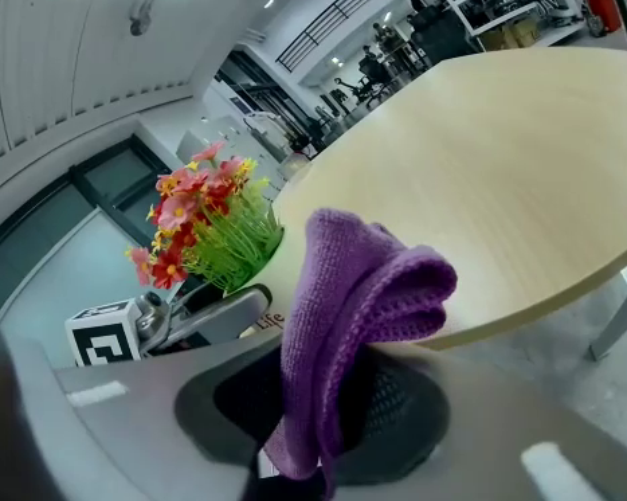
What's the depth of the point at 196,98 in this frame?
About 261.1cm.
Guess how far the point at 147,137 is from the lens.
Around 195.9cm.
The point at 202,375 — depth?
I'd estimate 6.0cm.
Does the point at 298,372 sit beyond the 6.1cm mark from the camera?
Yes
